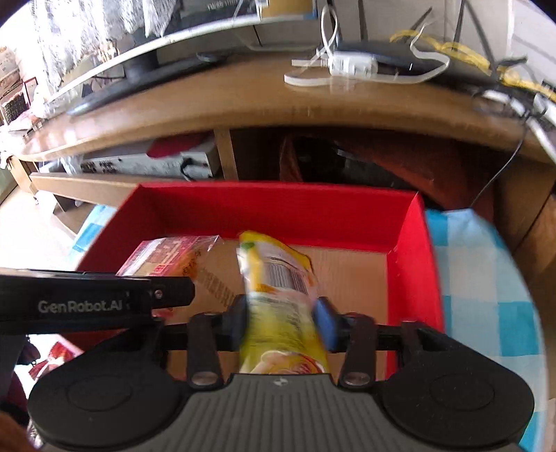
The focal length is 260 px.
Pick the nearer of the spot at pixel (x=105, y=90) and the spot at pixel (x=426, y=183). The spot at pixel (x=426, y=183)
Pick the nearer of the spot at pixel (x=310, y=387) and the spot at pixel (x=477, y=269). The spot at pixel (x=310, y=387)
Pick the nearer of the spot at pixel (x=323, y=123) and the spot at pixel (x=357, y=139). The spot at pixel (x=323, y=123)
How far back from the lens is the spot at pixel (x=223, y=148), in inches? 10.5 in
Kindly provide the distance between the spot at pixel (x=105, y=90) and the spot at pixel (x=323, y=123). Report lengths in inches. 25.3 in
